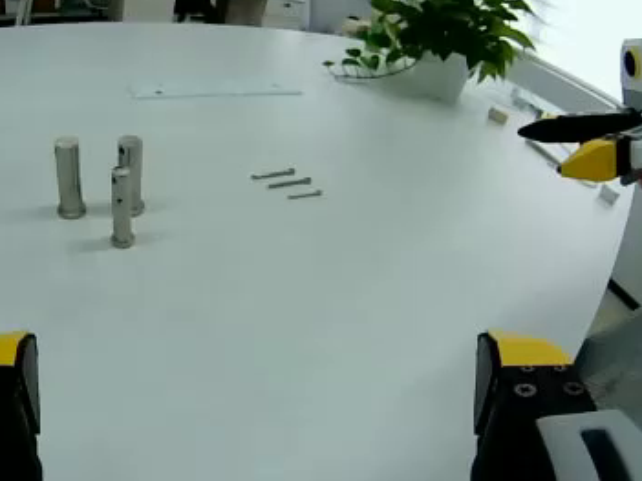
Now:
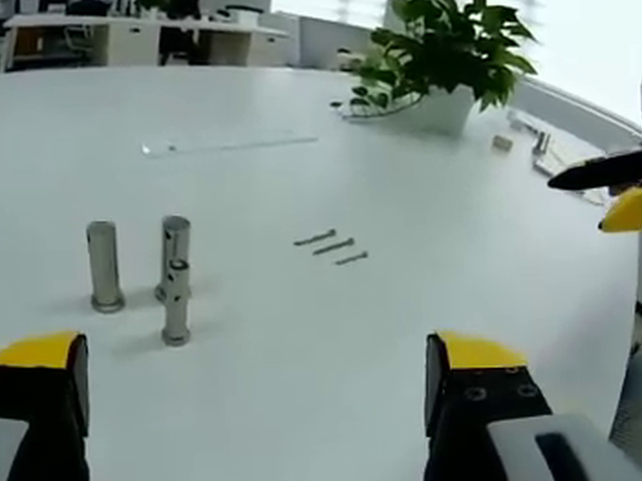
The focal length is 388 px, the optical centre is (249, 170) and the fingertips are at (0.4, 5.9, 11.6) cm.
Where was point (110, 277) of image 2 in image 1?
[74, 189]
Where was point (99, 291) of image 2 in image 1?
[64, 202]
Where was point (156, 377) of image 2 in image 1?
[98, 272]
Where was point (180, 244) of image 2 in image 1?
[133, 158]
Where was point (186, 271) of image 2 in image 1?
[132, 180]
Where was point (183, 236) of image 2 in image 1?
[136, 152]
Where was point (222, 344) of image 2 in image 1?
[163, 250]
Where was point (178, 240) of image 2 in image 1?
[131, 155]
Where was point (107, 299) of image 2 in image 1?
[71, 207]
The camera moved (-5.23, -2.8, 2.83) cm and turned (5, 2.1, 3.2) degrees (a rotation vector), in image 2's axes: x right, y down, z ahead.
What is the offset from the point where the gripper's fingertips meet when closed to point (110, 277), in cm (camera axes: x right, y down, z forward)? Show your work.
Match in image 1: (74, 189)
Lens distortion: too large to triangulate
Estimated depth ≈ 24.2 cm
Right of the camera ≈ -9.4 cm
Down from the camera ≈ 7.2 cm
Offset = (right, down, depth) - fingertips = (-9.4, 7.2, 24.2) - (0.4, 5.9, 11.6) = (-9.8, 1.3, 12.6) cm
If I closed now, would that point be between the fingertips? no
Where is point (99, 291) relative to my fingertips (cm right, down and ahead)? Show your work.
Match in image 1: (64, 202)
Lens distortion: too large to triangulate
Estimated depth ≈ 24.4 cm
Right of the camera ≈ -10.4 cm
Down from the camera ≈ 8.3 cm
Offset = (right, down, depth) - fingertips = (-10.4, 8.3, 24.4) - (0.4, 5.9, 11.6) = (-10.8, 2.4, 12.8) cm
If I closed now, would that point be between the fingertips? no
